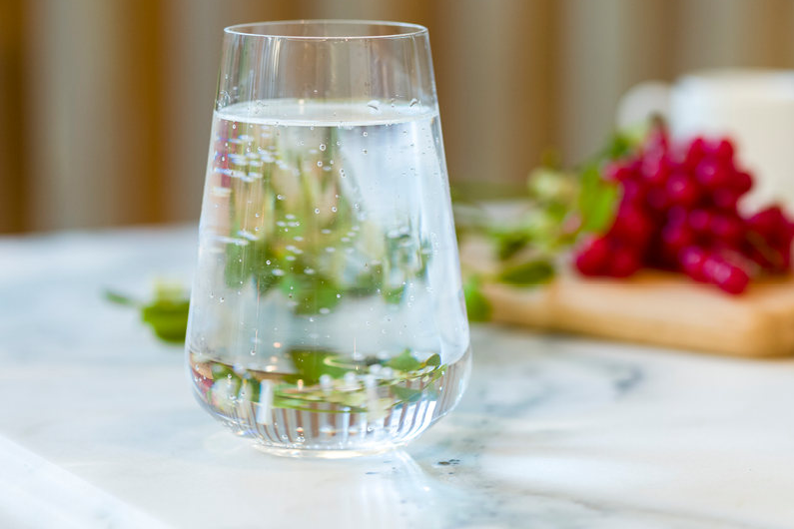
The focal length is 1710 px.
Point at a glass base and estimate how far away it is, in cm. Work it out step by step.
Position in the image: (324, 452)
Edge pixels: (253, 447), (406, 444)
Size in the image = sqrt((406 - 253)^2 + (447 - 444)^2) = 153 px
Actual size: about 4.6 cm
Distance from the camera = focal length * actual size / size in the image = 1710 * 4.6 / 153 = 51.4 cm
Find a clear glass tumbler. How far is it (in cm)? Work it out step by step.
Position in the image: (327, 245)
Edge pixels: (327, 21), (330, 455)
Size in the image = sqrt((330 - 327)^2 + (455 - 21)^2) = 434 px
Actual size: about 12.4 cm
Distance from the camera = focal length * actual size / size in the image = 1710 * 12.4 / 434 = 48.9 cm
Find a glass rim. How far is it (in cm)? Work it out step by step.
Position in the image: (354, 24)
Edge pixels: (224, 30), (428, 30)
Size in the image = 428 - 224 = 204 px
Actual size: about 6.0 cm
Distance from the camera = focal length * actual size / size in the image = 1710 * 6.0 / 204 = 50.3 cm
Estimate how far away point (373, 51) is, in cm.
48.6
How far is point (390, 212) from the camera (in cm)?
48.8
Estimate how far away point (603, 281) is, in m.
0.70
